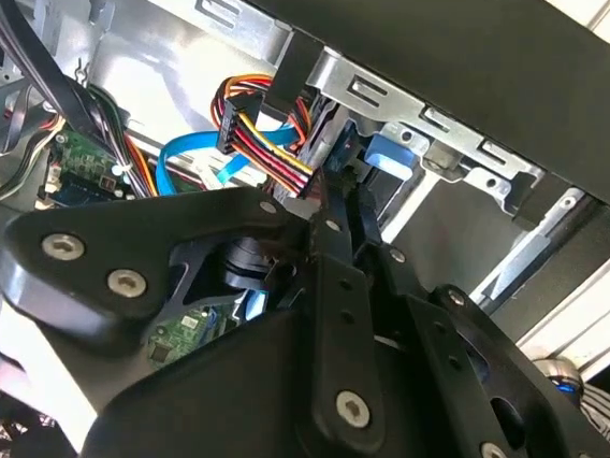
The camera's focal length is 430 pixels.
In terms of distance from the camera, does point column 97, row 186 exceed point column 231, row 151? yes
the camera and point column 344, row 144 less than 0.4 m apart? yes
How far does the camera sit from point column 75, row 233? about 0.077 m
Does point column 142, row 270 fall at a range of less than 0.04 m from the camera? no
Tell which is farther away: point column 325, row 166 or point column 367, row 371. point column 325, row 166
